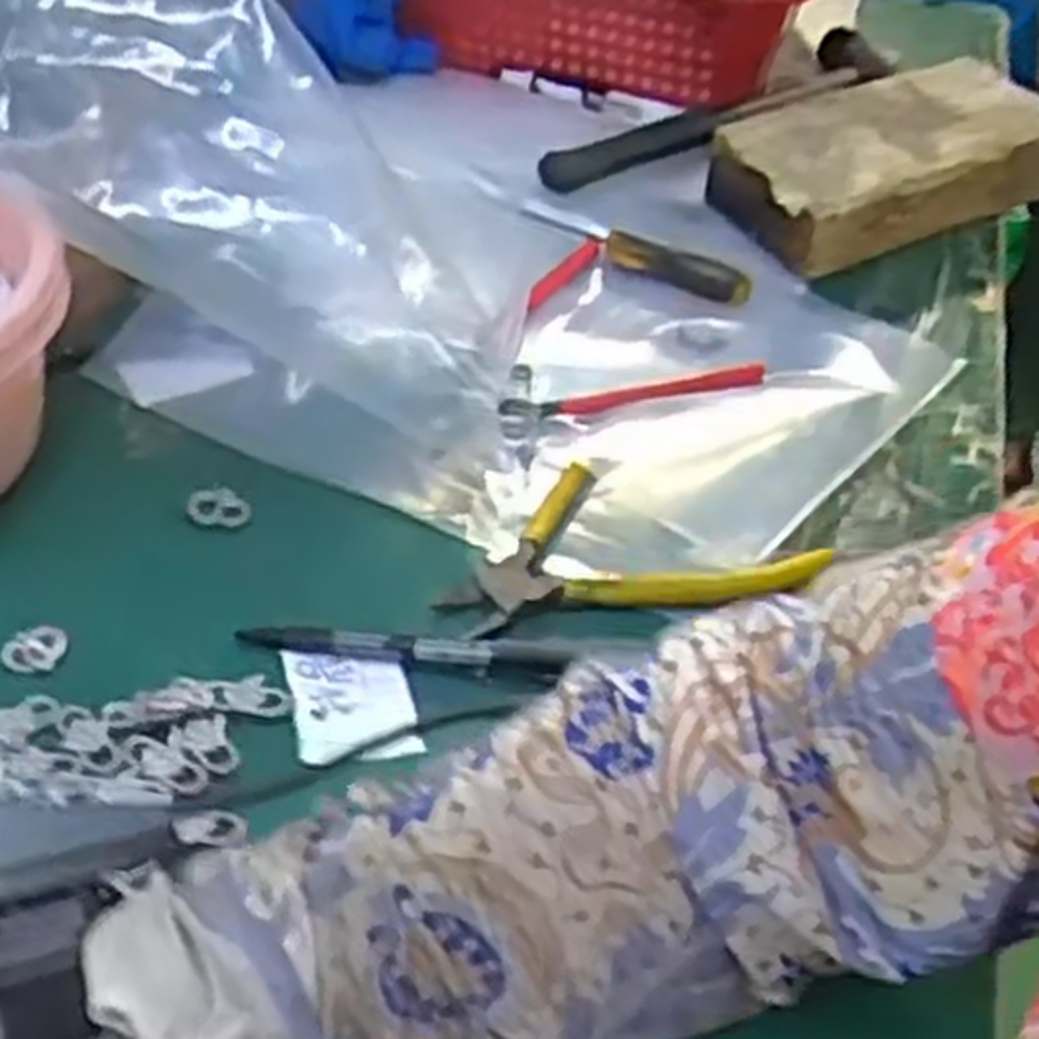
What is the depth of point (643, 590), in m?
0.557
